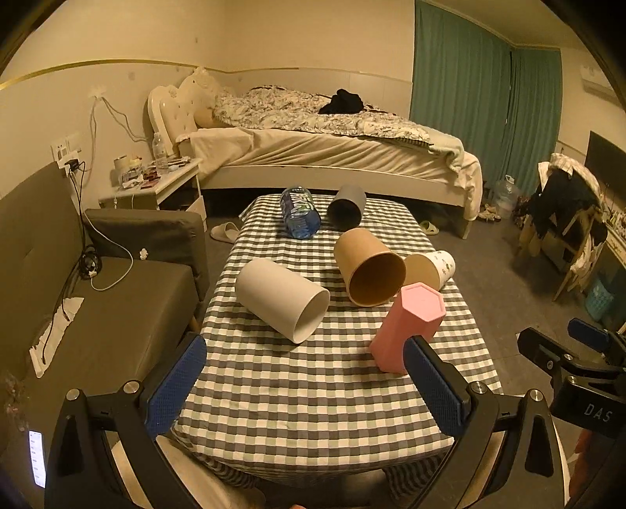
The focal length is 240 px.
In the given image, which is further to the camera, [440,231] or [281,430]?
[440,231]

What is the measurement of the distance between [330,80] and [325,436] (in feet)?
9.327

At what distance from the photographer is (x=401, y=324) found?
208mm

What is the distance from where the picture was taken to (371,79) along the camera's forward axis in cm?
194.4

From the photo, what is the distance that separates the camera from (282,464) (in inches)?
6.56

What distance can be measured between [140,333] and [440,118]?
3283 mm

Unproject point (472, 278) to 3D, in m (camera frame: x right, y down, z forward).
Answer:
(0.962, 0.059, 1.134)

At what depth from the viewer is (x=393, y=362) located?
23.4cm

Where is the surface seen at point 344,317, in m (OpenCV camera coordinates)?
(0.053, 0.064, 0.309)

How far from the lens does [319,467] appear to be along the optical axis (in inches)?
6.55

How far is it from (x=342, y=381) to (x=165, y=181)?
1.008 m

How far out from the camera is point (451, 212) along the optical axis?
5.224 feet

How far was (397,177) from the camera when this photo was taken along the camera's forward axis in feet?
4.066

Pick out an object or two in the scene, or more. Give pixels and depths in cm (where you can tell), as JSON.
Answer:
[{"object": "brown cup", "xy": [368, 266]}, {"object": "white cup", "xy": [284, 300], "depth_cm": 24.7}, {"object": "bed", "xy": [333, 157], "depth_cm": 121.7}, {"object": "floral paper cup", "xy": [430, 268], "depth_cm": 30.0}, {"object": "blue water bottle", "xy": [299, 212]}, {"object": "dark sofa", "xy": [98, 298], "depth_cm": 54.2}]

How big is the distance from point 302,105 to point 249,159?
0.746 meters

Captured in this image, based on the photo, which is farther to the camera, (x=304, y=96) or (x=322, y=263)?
(x=304, y=96)

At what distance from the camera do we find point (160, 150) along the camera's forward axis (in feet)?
2.773

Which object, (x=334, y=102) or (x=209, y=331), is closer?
(x=209, y=331)
